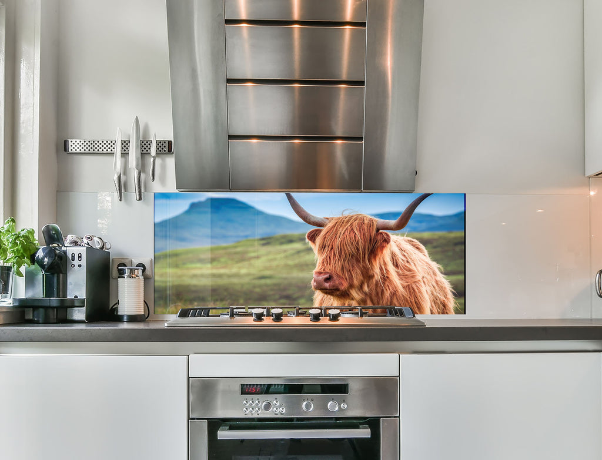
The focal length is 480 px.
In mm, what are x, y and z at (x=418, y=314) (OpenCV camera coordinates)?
(517, 368, 2100)

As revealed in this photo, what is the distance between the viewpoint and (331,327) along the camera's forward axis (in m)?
1.51

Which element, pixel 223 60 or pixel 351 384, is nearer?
pixel 351 384

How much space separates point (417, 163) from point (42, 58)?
5.39ft

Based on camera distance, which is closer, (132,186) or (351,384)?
(351,384)

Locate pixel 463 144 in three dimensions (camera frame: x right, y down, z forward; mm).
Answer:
(724, -382, 2133)

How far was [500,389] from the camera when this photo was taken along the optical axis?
4.99ft

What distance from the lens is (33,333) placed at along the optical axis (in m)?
1.48

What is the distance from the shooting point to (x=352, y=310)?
1.88m

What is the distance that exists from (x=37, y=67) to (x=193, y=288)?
1108 millimetres

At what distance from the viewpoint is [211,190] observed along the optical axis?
6.57ft

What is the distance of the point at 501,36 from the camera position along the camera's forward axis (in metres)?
2.15

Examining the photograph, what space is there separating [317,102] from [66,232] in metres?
1.21

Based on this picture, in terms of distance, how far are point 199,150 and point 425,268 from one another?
1.10m

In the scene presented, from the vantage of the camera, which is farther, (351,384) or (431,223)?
(431,223)

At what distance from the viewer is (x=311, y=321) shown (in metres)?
1.66

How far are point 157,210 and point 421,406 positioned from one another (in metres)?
1.33

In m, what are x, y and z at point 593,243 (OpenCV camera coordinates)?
(1.30, 0.06, 2.13)

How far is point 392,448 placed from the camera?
4.89 ft

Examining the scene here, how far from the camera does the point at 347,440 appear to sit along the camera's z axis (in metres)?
1.49

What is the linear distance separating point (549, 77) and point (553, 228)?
678 mm
